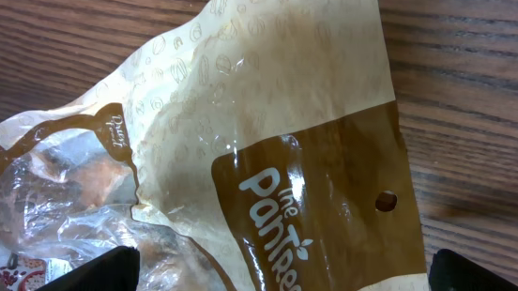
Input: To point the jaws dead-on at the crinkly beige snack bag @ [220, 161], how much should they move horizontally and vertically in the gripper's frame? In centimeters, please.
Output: 1.9 cm to the left / 3.0 cm up.
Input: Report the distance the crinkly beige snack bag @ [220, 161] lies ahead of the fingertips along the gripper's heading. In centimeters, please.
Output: 1.0 cm.
